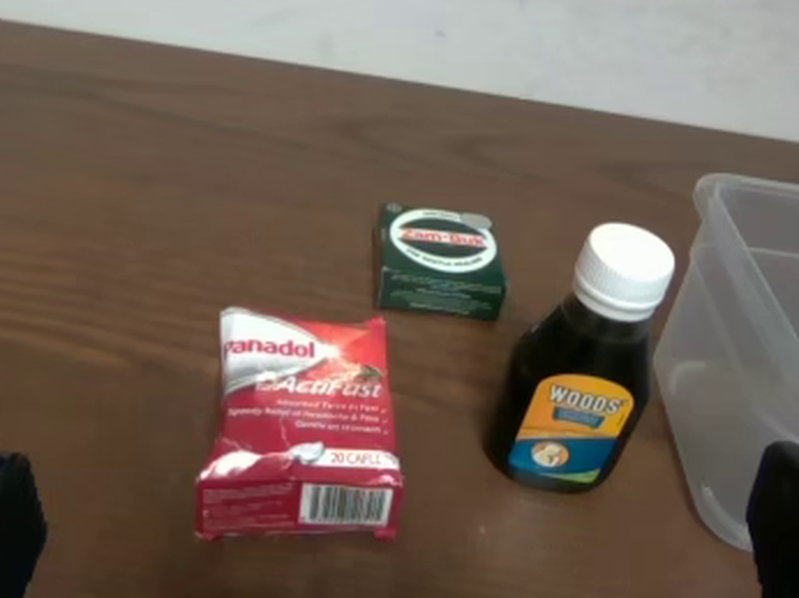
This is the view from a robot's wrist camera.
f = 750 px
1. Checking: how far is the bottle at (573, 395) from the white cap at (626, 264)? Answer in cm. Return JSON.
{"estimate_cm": 6}
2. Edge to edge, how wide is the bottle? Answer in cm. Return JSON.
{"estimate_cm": 5}
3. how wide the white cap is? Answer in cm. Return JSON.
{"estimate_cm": 3}
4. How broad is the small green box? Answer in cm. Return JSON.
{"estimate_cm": 6}
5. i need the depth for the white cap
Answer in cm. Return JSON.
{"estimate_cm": 24}
